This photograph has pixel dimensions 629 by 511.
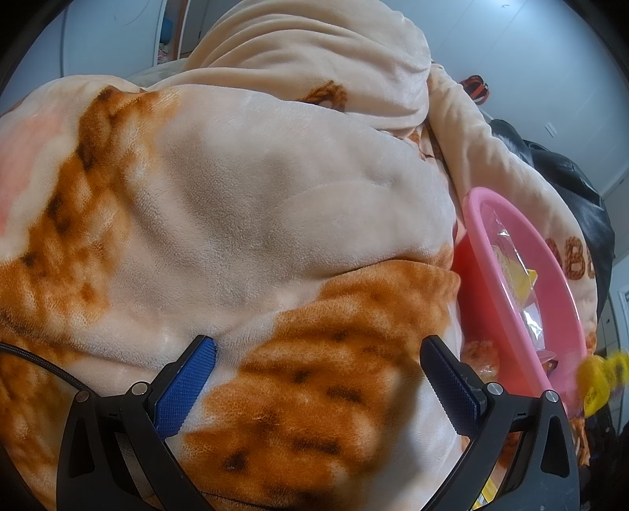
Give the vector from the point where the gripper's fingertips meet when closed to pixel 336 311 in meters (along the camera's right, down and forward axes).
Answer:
(0.009, -0.013, -0.025)

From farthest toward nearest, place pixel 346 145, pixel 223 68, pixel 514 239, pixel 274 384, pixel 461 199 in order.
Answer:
pixel 461 199 → pixel 514 239 → pixel 223 68 → pixel 346 145 → pixel 274 384

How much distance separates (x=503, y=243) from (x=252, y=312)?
36.8 centimetres

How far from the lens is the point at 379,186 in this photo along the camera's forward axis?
117 mm

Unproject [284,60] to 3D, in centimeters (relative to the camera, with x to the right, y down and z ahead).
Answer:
(-2.7, -16.7, 14.5)

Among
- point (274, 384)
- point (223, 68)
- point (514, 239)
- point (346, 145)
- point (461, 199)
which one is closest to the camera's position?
point (274, 384)

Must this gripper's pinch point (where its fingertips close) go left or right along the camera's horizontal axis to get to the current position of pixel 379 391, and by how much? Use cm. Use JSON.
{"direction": "right", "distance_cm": 2.6}

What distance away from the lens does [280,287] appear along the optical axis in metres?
0.108

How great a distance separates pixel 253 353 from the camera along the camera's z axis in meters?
0.094

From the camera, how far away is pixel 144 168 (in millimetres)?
71

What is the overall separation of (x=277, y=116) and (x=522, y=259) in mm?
405

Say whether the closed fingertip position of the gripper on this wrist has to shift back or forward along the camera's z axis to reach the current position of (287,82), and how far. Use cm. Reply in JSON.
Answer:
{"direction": "forward", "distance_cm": 2.1}

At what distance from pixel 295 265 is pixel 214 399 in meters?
0.068

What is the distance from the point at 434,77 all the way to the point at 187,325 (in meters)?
0.560

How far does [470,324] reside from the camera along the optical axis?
16.6 centimetres

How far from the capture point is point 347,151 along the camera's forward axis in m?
0.110

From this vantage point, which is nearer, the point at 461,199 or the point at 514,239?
the point at 514,239

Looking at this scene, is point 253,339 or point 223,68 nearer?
point 253,339

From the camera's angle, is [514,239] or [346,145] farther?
[514,239]

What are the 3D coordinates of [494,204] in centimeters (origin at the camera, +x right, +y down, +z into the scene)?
(24.5, -8.1, 25.7)

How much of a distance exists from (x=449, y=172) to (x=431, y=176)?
0.963 feet

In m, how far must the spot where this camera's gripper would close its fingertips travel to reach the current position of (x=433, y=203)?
0.106

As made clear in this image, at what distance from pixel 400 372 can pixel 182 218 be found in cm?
11.4

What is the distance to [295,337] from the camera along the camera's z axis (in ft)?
0.321

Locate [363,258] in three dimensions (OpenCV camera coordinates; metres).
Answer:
(0.023, -0.002, 0.117)

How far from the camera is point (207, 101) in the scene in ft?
0.263

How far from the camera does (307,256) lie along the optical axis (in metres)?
0.107
